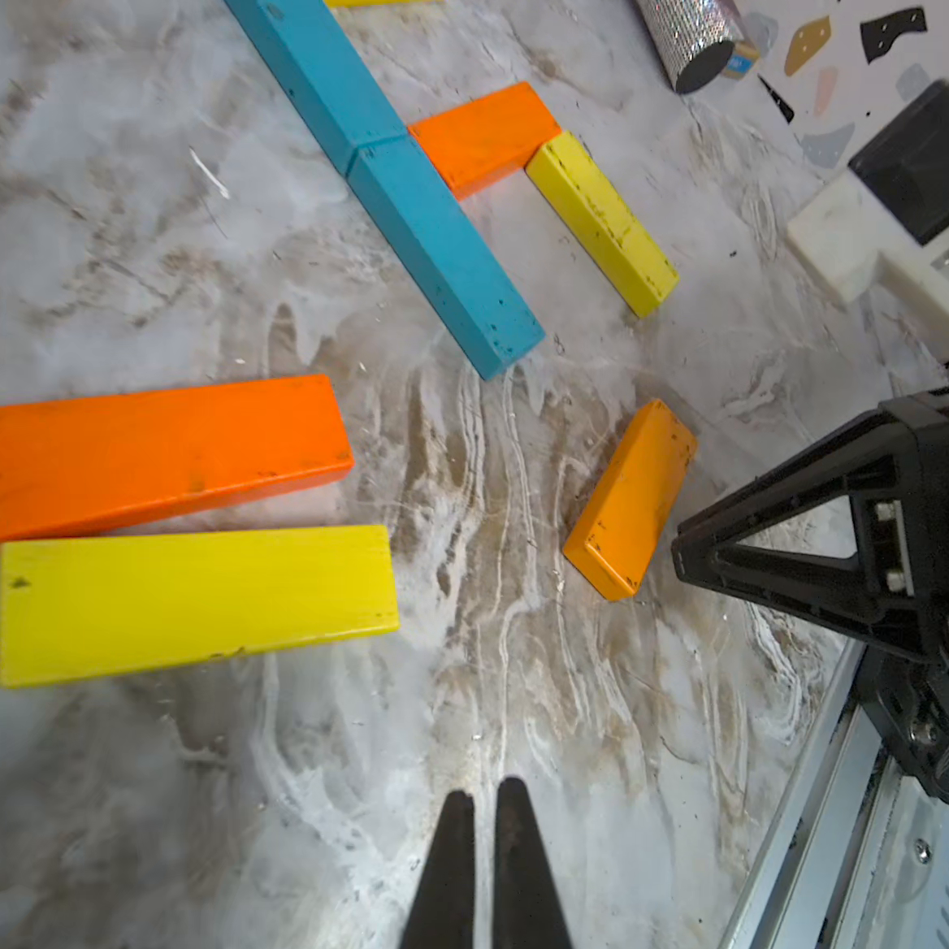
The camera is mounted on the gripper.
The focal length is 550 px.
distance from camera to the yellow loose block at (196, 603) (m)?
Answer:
0.130 m
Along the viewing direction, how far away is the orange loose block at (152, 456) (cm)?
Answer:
13.5 cm
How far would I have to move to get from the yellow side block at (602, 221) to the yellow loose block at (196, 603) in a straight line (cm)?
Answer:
23.3 cm
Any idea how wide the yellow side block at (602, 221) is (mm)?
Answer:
30 mm
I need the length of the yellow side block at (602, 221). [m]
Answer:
0.088 m
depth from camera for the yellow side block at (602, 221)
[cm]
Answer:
25.7 cm
